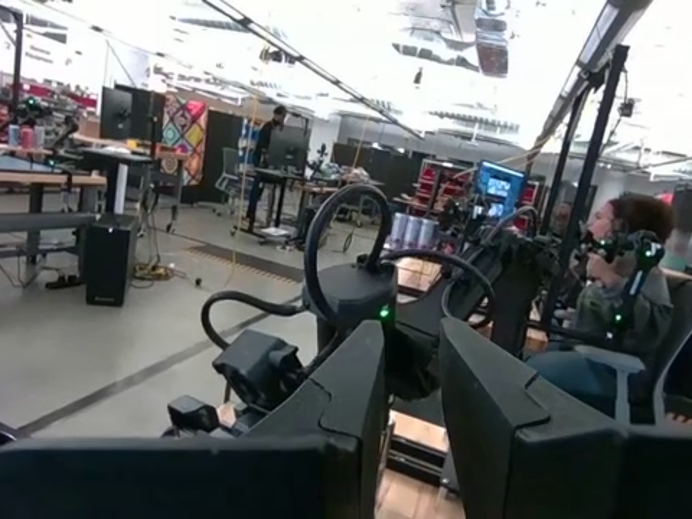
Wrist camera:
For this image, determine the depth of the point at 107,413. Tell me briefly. Estimated at 215 centimetres.
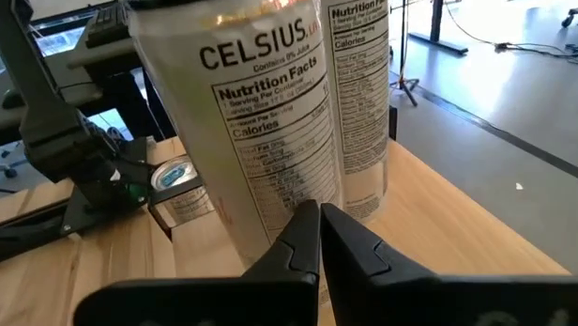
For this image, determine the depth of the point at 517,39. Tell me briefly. Estimated at 258 centimetres.
